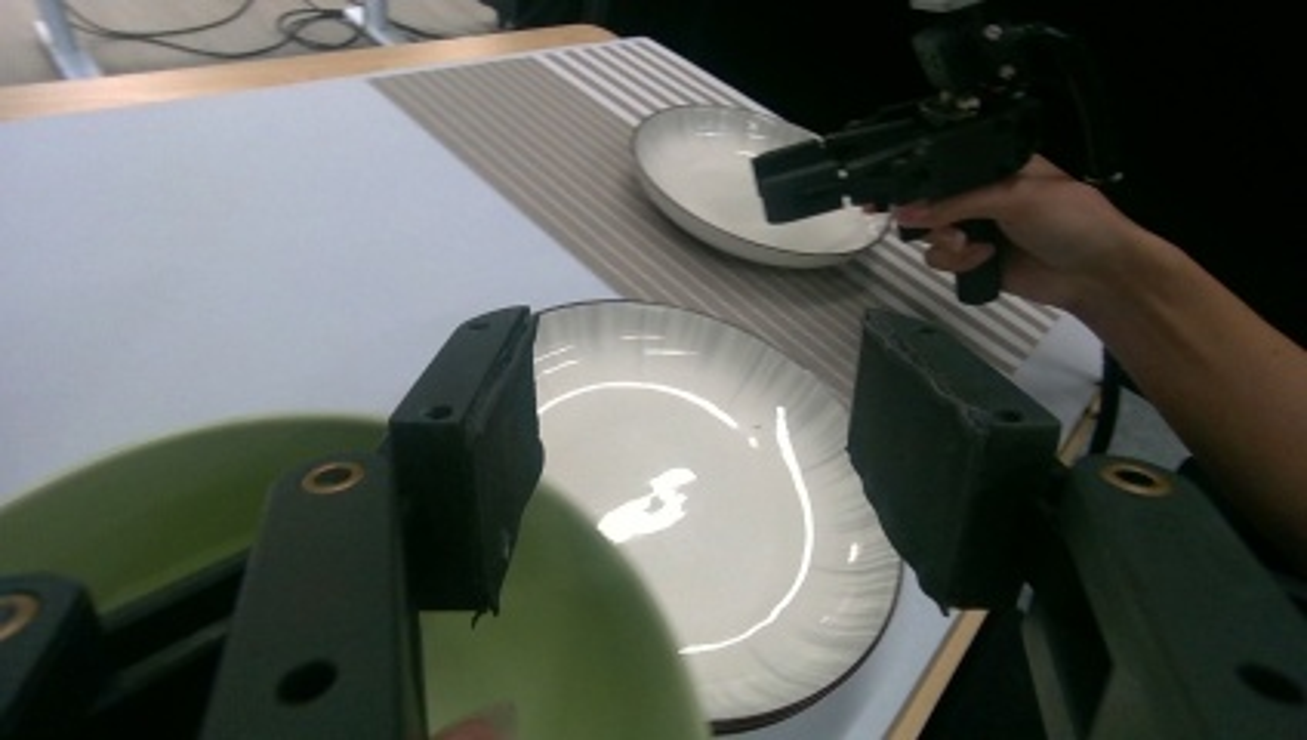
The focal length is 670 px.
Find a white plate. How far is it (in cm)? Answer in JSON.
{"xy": [692, 427], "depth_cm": 30.1}
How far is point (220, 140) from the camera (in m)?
0.388
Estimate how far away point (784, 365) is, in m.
0.305
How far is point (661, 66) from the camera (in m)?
0.618
